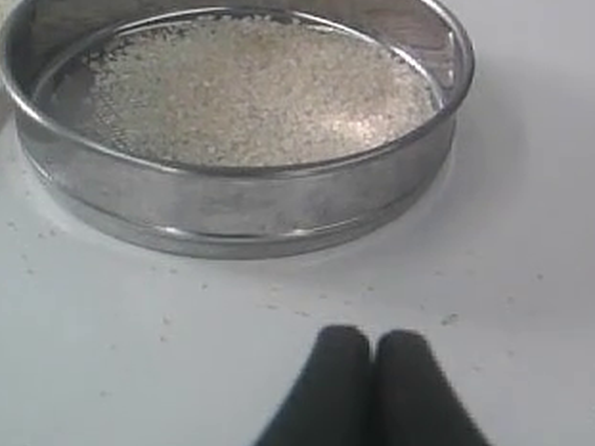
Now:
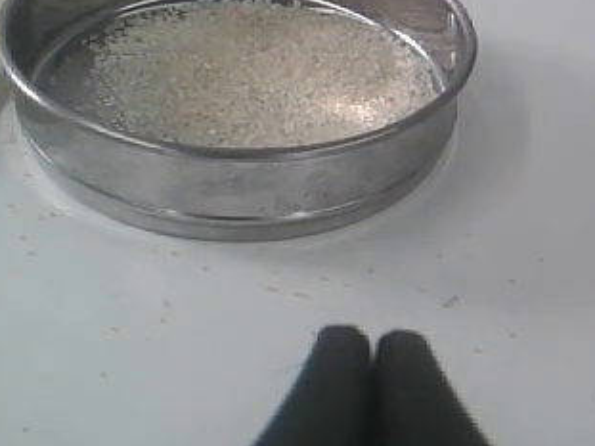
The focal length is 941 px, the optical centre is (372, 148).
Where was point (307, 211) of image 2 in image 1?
[306, 228]
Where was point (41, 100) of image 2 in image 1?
[41, 119]
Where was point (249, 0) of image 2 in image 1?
[248, 19]
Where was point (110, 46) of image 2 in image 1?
[109, 65]
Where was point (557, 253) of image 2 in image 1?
[556, 270]
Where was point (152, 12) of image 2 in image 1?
[152, 30]
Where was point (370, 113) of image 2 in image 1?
[368, 131]
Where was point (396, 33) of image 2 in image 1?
[395, 51]
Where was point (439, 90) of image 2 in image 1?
[437, 107]
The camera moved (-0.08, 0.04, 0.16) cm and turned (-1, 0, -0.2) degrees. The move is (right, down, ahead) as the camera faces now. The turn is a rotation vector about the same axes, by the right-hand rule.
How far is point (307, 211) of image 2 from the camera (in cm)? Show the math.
In image 1: (306, 228)
Lens distortion: small
Corrected for the turn = (306, 228) rotated by (1, 0, 0.2) degrees = (306, 211)
Disparity in x = 306 - 307 = -1 px, too small to triangulate
Depth by eye ≈ 36.5 cm
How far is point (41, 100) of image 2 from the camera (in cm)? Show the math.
In image 1: (41, 119)
Lens distortion: small
Corrected for the turn = (41, 119) rotated by (1, 0, 0.2) degrees = (41, 101)
Disparity in y = 101 - 100 = 1 px, too small to triangulate
Depth by eye ≈ 35.7 cm
